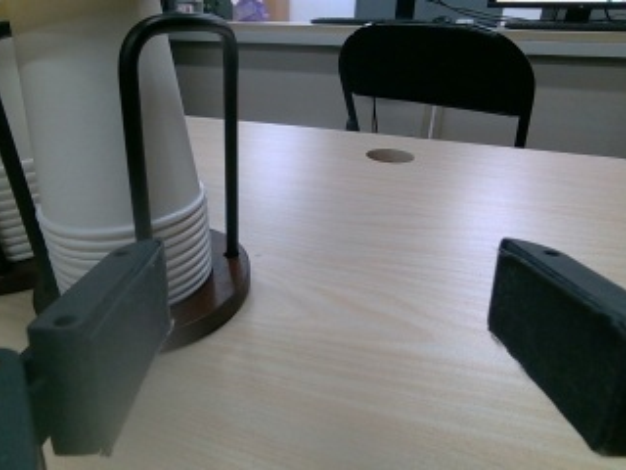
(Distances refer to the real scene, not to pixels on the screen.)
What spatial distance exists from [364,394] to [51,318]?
133 mm

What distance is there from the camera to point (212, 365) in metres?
0.180

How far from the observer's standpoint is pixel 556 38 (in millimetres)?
1323

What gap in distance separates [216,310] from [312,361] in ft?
0.164

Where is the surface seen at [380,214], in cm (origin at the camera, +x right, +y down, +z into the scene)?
(5.0, -1.5, 32.0)

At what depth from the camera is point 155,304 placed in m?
0.090

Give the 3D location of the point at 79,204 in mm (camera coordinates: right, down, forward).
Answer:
(-92, -12, 163)

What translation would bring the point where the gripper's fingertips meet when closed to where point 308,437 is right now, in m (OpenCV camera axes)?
(-0.005, 0.066, 0.039)

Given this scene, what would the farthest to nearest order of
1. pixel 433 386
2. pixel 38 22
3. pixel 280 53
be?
pixel 280 53, pixel 433 386, pixel 38 22

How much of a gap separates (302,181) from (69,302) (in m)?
0.315

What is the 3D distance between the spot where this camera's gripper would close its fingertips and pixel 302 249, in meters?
0.157

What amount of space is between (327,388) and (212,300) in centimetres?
6.8

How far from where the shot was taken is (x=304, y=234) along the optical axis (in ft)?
0.947

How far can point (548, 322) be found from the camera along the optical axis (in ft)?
0.258

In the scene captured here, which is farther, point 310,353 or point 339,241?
point 339,241

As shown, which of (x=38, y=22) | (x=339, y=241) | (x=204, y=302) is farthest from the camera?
(x=339, y=241)

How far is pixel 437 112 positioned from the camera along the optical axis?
1.518m

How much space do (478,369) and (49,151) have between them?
19.5 cm

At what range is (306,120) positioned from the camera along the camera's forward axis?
1664 millimetres

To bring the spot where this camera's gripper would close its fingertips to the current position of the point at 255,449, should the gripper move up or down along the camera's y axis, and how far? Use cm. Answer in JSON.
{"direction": "down", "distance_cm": 6.8}

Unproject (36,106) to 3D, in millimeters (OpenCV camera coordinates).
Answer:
(-103, -48, 152)

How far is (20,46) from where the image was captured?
0.479 feet

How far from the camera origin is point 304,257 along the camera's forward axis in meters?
0.261

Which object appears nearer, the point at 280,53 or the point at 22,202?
the point at 22,202

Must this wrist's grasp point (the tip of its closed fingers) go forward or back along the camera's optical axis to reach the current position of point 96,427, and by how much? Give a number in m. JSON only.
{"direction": "back", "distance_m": 0.048}

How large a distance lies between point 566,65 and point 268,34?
3.261 ft
